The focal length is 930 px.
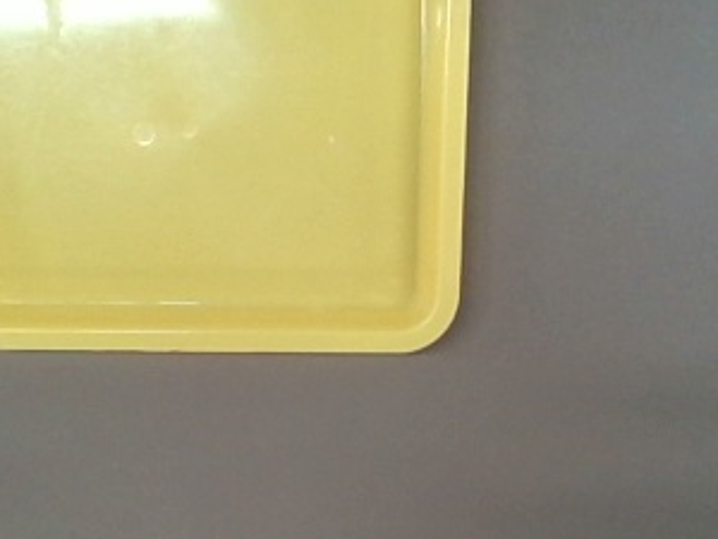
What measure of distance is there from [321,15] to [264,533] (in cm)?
33.4

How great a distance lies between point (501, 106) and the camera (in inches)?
22.78

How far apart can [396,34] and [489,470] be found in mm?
282

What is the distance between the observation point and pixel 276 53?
57.4 cm

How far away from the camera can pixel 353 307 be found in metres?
0.596

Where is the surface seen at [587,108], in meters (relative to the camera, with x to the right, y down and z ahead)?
(0.138, -0.096, 0.579)

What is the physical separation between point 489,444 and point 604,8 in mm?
277

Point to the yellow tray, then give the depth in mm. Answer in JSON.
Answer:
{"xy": [190, 322], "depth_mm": 585}

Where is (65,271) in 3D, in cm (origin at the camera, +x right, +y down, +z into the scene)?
(-18.7, 0.2, 59.2)

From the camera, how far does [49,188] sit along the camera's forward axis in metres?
0.584

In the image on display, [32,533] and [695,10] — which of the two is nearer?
[695,10]

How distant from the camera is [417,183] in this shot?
1.921 ft

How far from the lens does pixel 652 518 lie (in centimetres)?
61.5

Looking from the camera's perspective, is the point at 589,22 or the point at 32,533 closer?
the point at 589,22

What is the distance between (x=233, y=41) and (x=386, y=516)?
1.045ft

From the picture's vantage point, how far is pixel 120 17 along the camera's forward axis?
0.571 m

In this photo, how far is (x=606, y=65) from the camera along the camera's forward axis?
57.6 centimetres

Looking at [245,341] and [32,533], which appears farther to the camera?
[32,533]
